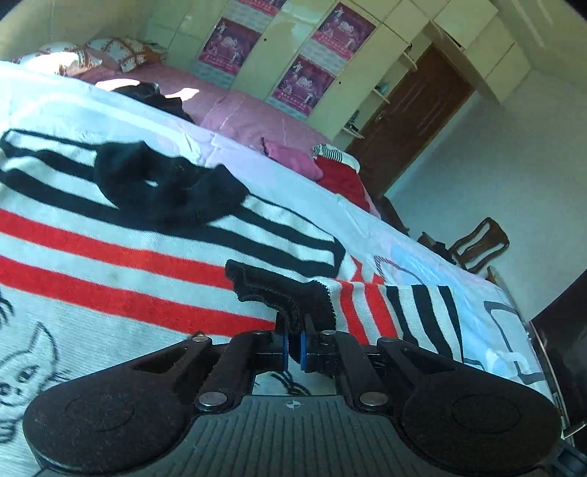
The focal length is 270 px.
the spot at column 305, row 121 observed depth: 2.24 metres
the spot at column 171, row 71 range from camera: 1.32 metres
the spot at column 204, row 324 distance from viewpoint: 0.12 metres
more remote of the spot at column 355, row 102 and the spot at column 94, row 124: the spot at column 355, row 102
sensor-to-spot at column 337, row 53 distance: 1.82 metres
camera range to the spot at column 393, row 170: 3.18 metres
